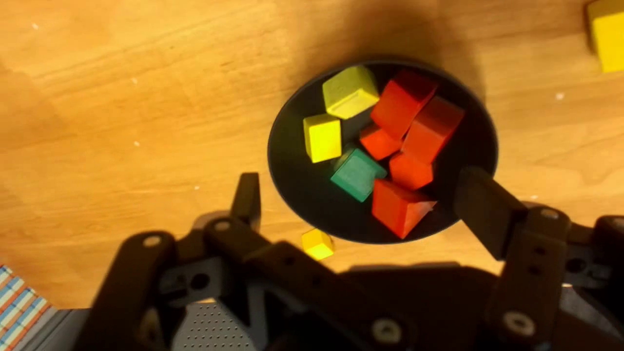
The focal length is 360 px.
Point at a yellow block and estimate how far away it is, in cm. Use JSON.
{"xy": [349, 89], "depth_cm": 26.2}
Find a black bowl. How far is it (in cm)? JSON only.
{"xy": [319, 201], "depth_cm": 31.7}
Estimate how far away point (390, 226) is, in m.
0.308
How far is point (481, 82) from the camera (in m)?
0.276
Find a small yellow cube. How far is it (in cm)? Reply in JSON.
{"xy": [321, 126], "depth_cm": 29.0}
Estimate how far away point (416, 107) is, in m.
0.257
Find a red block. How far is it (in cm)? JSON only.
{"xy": [410, 89], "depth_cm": 25.9}
